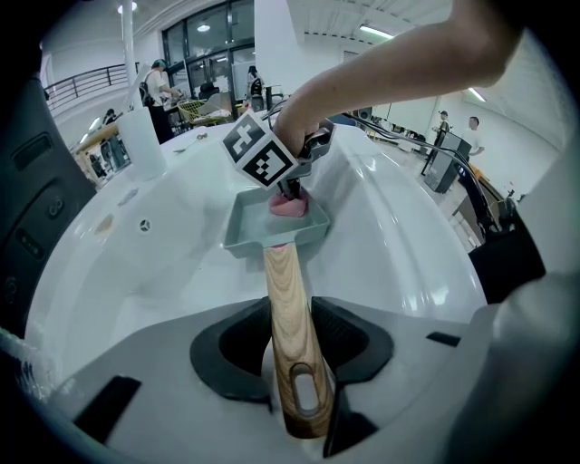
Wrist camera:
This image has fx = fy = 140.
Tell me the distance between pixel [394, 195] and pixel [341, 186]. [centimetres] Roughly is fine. 9
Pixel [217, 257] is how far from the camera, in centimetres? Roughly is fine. 24
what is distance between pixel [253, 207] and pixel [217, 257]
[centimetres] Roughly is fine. 15
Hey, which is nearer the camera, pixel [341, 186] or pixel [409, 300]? pixel [409, 300]
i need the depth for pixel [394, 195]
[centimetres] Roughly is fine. 12
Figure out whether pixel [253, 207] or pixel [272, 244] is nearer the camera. pixel [272, 244]
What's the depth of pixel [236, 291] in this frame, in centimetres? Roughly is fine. 20
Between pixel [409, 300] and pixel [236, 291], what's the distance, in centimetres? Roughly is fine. 22
